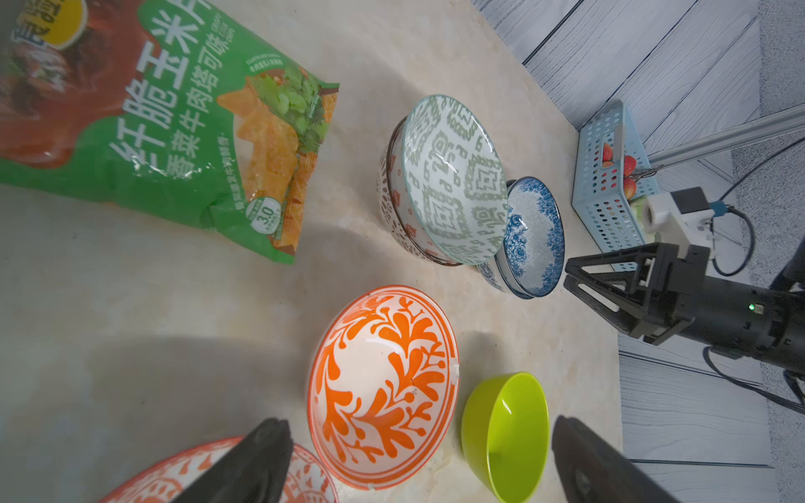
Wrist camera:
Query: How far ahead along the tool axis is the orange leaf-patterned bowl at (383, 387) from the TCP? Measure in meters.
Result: 0.092
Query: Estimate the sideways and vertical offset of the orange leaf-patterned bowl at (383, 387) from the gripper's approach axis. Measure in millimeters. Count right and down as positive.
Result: (-21, 92)
